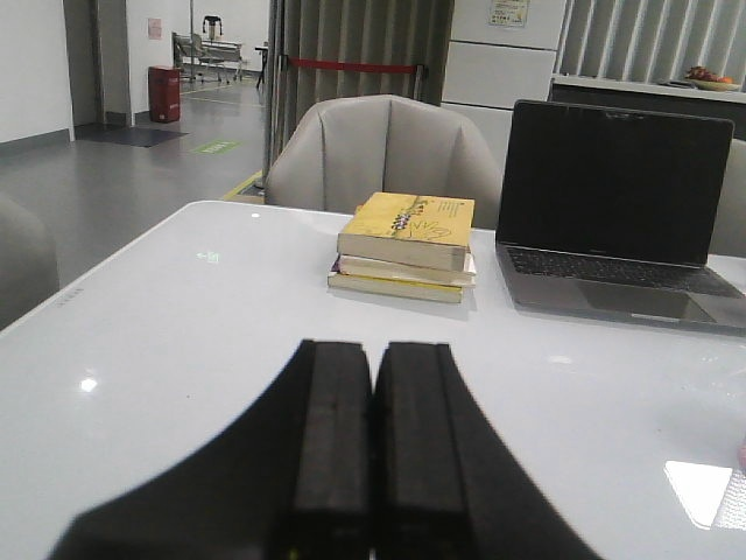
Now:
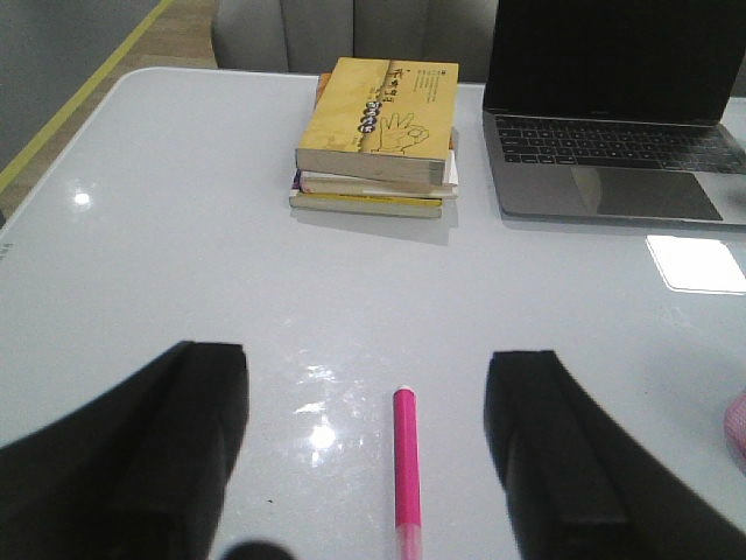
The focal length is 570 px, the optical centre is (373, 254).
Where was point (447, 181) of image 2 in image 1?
[466, 270]
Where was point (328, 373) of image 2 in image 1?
hidden
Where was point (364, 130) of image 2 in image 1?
[396, 228]
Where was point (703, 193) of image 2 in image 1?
[696, 305]
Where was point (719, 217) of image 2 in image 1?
[713, 320]
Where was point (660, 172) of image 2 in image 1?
[655, 289]
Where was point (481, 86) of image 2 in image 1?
[493, 231]
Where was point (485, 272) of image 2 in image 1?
[502, 340]
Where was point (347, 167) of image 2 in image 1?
[382, 251]
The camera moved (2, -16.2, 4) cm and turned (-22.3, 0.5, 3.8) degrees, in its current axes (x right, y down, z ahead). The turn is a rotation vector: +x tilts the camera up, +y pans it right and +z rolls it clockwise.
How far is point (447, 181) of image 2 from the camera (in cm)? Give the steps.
Same point in image 1: (466, 270)
Lens distortion: small
Without the rotation = (466, 270) rotated by (22.3, -0.5, -3.8) degrees = (460, 32)
Parallax in y = 32 - 181 = -149 px
Pixels from centre = 32 - 254 = -222 px
Depth = (focal length * move down - pixels from centre * move ahead) / parallax = (570 * (-16.2) - (-222) * 4) / (-149) = (-9234 - (-888)) / (-149) = -8346 / (-149) = 56.0 cm
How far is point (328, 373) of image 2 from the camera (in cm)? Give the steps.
Same point in image 1: hidden, so can't triangulate
Depth by eye: about 43.0 cm
